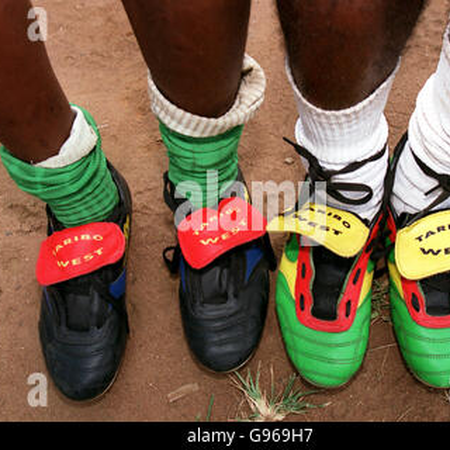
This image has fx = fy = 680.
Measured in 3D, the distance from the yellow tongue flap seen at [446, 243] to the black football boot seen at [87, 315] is 376 mm.
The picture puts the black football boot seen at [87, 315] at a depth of 714 mm.
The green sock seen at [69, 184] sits 656 mm from the camera.
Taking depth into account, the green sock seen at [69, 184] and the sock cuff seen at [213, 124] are 154 mm apart.
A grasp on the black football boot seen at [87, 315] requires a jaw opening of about 90 mm.
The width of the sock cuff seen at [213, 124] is 101 mm.
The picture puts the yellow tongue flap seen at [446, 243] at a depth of 677 mm.
